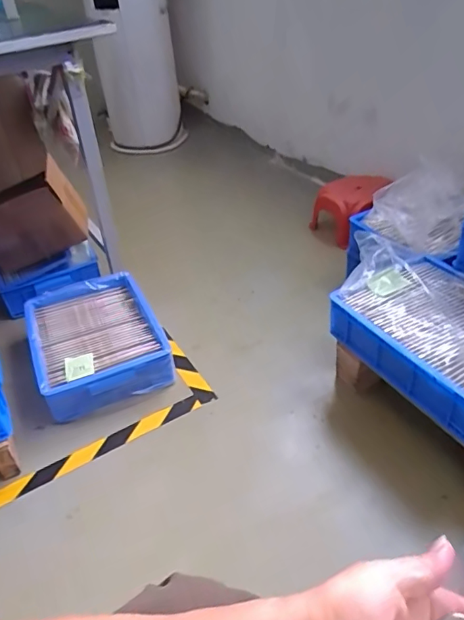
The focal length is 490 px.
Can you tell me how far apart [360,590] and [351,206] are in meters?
1.45

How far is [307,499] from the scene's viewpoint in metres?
1.01

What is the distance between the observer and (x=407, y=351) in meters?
0.97

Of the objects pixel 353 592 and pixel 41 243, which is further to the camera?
pixel 41 243

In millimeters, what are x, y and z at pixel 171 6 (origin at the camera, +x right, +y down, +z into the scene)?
(-309, -1555, 2533)

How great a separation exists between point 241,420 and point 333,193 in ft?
3.26

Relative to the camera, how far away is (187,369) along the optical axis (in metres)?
1.33

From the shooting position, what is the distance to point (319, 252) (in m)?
1.85

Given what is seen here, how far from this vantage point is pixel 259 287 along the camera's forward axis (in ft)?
6.04

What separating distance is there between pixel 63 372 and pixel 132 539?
44.7 centimetres

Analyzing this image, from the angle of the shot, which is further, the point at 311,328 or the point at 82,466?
the point at 311,328

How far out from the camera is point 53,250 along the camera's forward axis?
163.7 cm

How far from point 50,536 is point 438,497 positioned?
0.77 metres

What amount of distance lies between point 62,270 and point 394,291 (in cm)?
101.5

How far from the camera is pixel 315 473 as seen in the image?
104.9 cm

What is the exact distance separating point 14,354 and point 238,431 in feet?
2.29

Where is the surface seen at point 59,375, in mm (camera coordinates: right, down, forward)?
(-429, 162, 1225)

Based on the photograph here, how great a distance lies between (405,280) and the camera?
1.14m

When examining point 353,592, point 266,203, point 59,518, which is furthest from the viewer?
point 266,203

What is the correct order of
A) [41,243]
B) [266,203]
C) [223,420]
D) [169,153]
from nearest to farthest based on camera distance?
[223,420] → [41,243] → [266,203] → [169,153]

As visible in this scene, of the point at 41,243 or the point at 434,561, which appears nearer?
the point at 434,561

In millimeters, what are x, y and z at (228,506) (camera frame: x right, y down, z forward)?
(-8, 408, 1025)

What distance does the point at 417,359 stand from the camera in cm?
96.0
